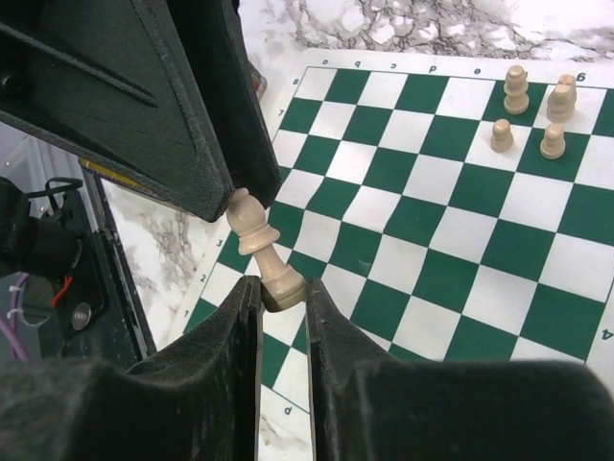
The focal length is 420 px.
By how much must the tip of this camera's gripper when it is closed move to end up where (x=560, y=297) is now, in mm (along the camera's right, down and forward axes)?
(168, 22, 114)

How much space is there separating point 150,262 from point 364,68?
294 millimetres

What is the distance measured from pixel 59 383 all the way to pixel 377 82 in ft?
1.279

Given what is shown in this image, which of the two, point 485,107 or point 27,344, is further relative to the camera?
point 27,344

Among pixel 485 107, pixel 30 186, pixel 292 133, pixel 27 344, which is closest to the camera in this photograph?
pixel 485 107

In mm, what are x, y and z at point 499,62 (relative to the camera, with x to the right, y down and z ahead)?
(154, -134, 335)

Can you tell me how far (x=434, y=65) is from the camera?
36.1cm

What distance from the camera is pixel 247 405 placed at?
0.089 metres

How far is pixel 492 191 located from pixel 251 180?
216 mm

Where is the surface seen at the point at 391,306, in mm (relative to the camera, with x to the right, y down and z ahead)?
(63, 57, 310)

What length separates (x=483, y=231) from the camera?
297 mm

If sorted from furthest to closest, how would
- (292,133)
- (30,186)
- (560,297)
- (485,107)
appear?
(30,186)
(292,133)
(485,107)
(560,297)

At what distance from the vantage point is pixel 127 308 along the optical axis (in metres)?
0.435

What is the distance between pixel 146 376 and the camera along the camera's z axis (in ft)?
0.217

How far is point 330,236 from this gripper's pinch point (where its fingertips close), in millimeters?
205

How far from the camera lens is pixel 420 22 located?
1.262ft

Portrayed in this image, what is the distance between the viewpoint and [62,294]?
472 millimetres

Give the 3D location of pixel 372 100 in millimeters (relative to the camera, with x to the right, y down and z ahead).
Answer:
(59, -118, 378)

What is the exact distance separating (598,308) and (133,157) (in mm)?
270

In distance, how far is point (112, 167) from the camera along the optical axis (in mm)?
121

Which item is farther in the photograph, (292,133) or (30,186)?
(30,186)

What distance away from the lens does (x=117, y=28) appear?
11.7 centimetres

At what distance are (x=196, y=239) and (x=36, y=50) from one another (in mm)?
307

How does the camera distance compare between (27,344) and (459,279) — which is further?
(27,344)

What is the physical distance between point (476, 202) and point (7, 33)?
0.286 meters

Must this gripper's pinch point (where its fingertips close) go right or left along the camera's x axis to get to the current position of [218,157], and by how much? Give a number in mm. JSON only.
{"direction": "left", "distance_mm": 18}

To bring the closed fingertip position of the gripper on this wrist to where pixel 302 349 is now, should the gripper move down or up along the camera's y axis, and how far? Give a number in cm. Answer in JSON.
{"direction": "down", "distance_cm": 7.4}
